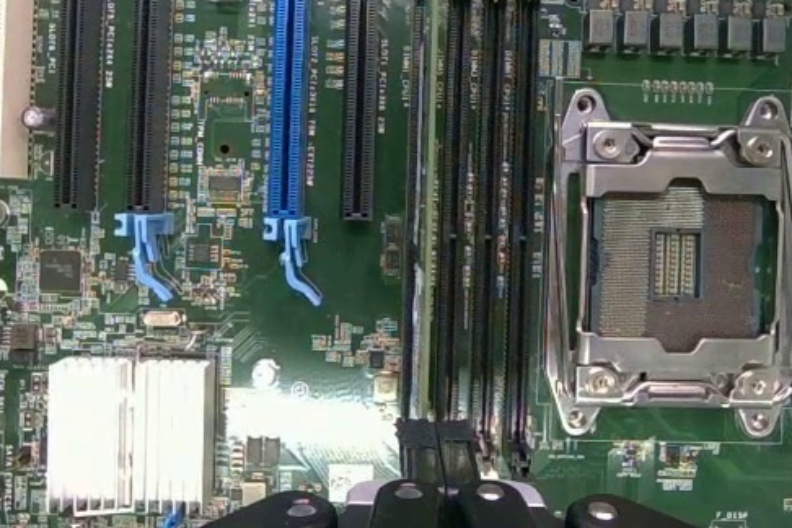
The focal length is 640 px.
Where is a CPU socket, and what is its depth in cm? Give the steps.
Location: (678, 290)
Opposite edges: (680, 405), (687, 125)
Apparent size = sqrt((687 - 680)^2 + (405 - 125)^2) = 280 px
True size ≈ 8.3 cm
Depth = focal length * true size / apparent size = 640 * 8.3 / 280 = 19.0 cm
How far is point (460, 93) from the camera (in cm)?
19.0
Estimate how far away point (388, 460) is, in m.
0.190
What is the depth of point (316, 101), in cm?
19.1
